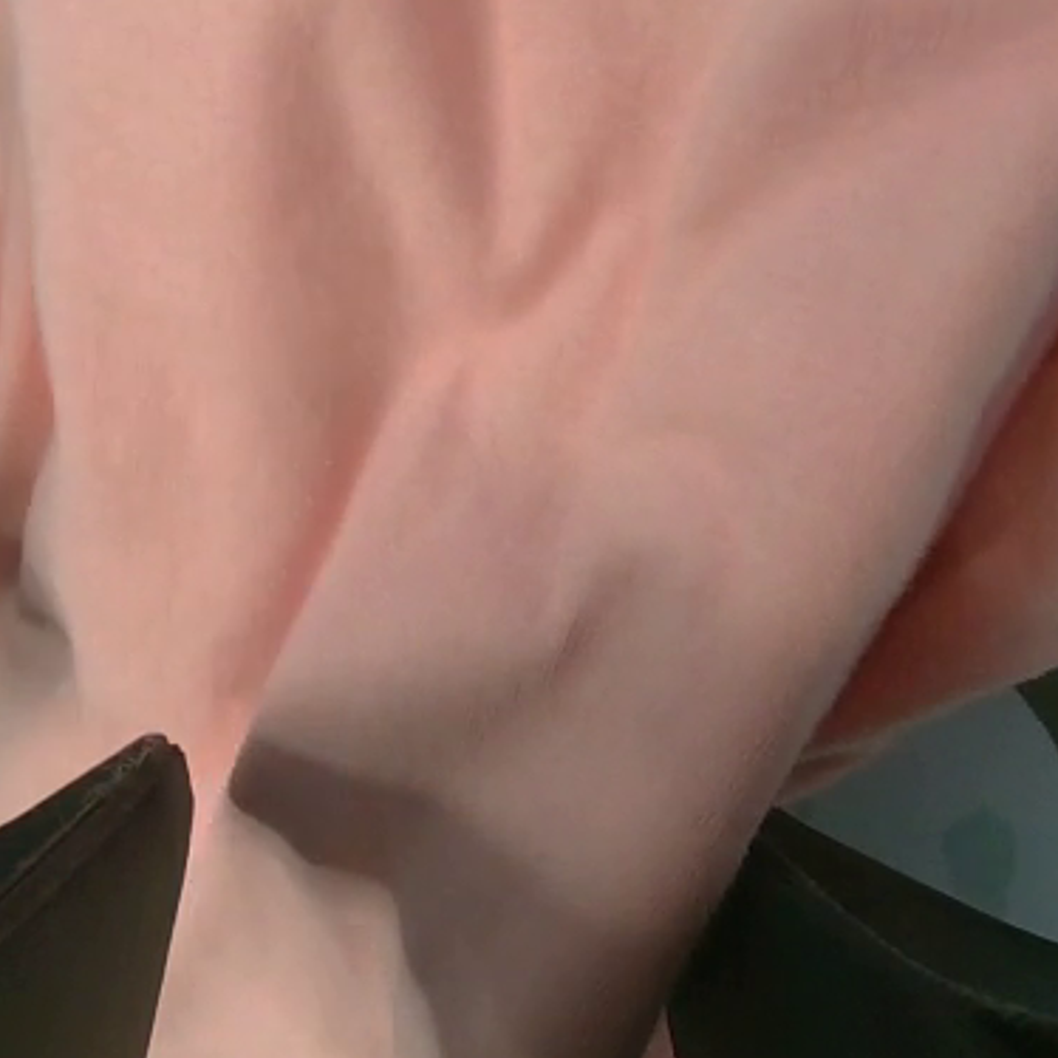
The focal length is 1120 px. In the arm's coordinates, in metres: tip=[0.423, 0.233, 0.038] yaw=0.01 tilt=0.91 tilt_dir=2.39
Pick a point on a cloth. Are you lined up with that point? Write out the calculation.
Cloth: pixel (516, 388)
Where the gripper would land if lowered vertically: (405, 759)
Offset right in the picture ≈ 0.020 m
Offset up in the picture ≈ 0.050 m
Picture right, in the arm's axes = (cos(yaw), sin(yaw)) = (cos(0.01), sin(0.01)) = (1.000, 0.010)
Picture up, in the arm's axes = (-sin(yaw), cos(yaw)) = (-0.010, 1.000)
Move = offset right × picture right + offset up × picture up = 0.020 × (1.000, 0.010) + 0.050 × (-0.010, 1.000) = (0.019, 0.050) m
Target = tip + move = (0.423, 0.233) + (0.019, 0.050) = (0.442, 0.283) m
Distance to move = √(0.019² + 0.050²) = 0.053 m
Lined up (within 0.02 m)? 0.053 ≥ 0.02, so no
